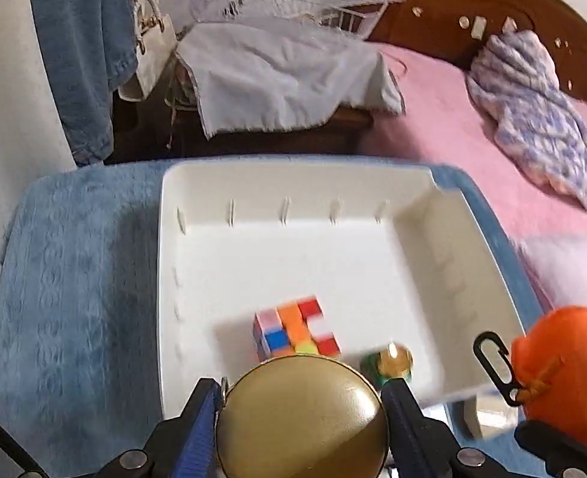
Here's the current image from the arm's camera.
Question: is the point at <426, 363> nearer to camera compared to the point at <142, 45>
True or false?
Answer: True.

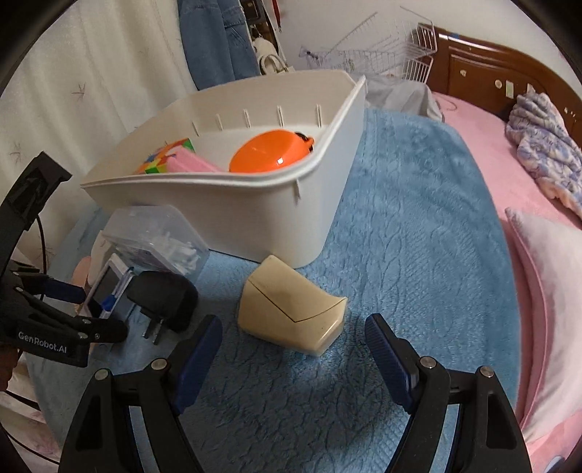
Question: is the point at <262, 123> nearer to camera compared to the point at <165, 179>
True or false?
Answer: False.

